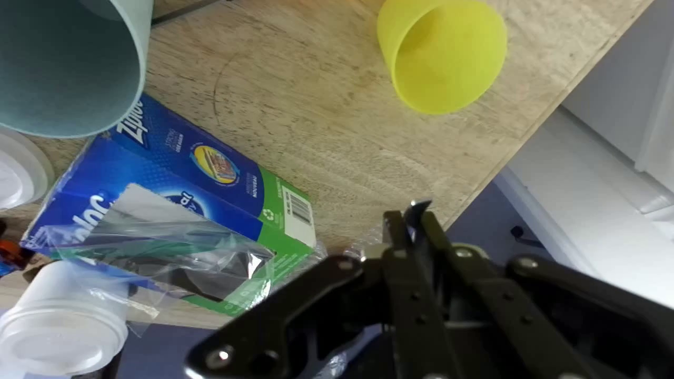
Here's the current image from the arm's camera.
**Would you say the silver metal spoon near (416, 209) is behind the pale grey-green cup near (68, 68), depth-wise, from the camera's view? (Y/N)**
N

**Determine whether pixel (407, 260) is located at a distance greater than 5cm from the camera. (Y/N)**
Y

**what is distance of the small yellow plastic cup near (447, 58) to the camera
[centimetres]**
27.5

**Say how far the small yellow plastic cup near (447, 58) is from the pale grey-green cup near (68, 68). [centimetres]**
23.6

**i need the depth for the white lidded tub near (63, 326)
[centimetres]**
29.1

